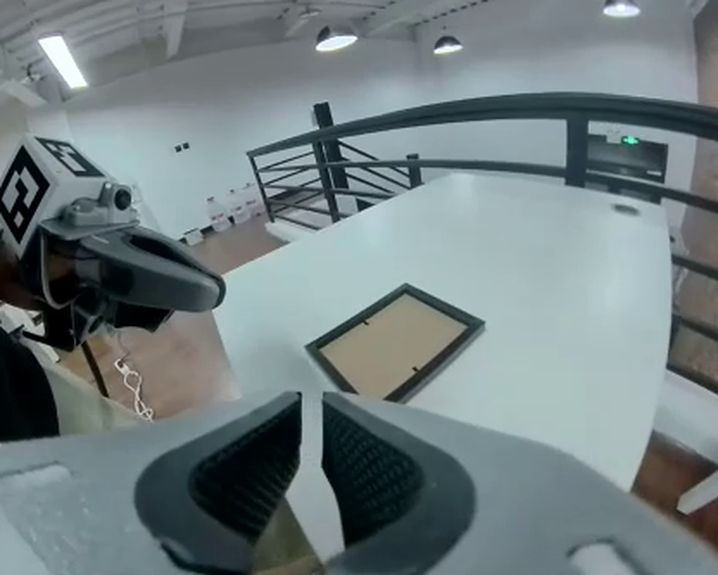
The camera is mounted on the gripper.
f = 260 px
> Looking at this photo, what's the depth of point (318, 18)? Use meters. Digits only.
3.039
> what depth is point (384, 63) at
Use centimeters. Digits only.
405.5
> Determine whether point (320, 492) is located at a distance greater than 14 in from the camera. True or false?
False
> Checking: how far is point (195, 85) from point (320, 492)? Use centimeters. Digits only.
435.4
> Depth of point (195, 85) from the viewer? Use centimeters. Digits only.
252.9
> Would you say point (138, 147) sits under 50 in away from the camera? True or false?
False
